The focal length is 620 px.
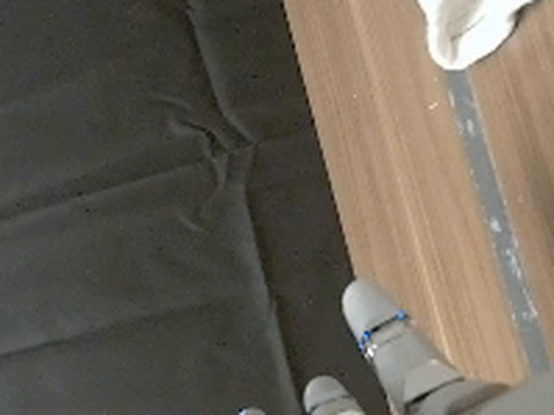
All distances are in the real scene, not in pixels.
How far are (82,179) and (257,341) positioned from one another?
19.5 cm

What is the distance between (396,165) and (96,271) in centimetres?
26.0

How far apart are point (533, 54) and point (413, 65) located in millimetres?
95

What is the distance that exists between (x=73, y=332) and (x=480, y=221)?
0.332m

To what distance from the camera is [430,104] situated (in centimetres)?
31.4

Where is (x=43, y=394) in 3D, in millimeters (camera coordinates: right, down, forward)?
(-193, 140, 471)

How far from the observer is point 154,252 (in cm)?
50.8

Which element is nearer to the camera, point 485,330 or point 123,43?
point 485,330

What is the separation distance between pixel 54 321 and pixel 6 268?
60 mm

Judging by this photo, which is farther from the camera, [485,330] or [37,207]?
[37,207]

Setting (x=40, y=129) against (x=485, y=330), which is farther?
(x=40, y=129)

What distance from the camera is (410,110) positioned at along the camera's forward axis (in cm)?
33.7

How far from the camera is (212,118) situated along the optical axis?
1.774ft

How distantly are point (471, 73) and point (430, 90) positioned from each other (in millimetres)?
40

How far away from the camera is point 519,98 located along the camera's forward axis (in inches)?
9.56

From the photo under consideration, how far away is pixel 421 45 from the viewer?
0.309 m

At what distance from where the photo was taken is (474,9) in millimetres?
250

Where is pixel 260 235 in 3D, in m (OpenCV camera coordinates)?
(-0.017, 0.023, 0.520)

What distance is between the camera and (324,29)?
1.511 feet

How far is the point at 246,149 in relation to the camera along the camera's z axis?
1.759 ft

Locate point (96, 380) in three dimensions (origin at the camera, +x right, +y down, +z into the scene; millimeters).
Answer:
(-149, 129, 478)
